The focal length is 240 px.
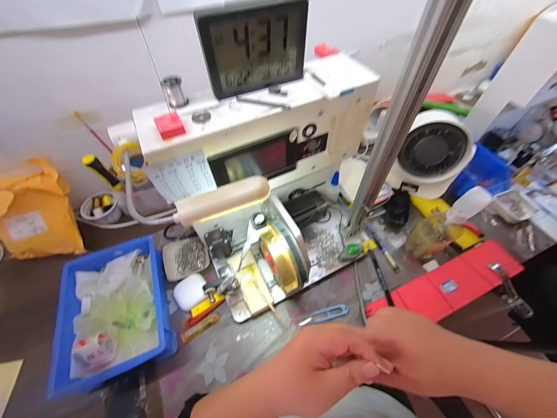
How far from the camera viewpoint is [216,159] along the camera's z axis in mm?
324

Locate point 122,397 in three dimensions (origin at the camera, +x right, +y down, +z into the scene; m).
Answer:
(-0.279, 0.338, 0.426)

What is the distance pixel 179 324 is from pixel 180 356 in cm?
5.9

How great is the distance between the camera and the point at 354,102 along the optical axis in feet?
1.21

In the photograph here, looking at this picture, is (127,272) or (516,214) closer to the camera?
(127,272)

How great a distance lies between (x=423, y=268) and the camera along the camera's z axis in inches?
21.22

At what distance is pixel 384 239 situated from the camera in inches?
22.81

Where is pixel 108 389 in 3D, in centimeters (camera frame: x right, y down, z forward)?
(-30.9, 32.8, 43.2)

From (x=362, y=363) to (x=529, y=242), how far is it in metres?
0.61

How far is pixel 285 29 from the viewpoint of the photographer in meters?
0.30

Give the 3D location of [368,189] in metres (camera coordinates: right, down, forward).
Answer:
(0.161, -0.035, 0.427)

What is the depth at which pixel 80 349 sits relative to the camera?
0.42 m

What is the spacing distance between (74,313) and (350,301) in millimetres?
557

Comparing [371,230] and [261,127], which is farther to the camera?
[371,230]

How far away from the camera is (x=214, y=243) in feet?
1.55

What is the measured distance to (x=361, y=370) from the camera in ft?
0.75

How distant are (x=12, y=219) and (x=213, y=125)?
566 millimetres

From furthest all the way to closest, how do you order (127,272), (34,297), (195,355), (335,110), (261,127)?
1. (34,297)
2. (127,272)
3. (195,355)
4. (335,110)
5. (261,127)

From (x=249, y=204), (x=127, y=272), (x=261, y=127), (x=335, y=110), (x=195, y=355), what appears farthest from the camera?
(x=127, y=272)

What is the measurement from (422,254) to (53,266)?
35.41 inches

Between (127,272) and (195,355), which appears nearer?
(195,355)

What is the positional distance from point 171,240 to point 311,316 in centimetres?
38.2

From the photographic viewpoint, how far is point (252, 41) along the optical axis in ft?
0.96
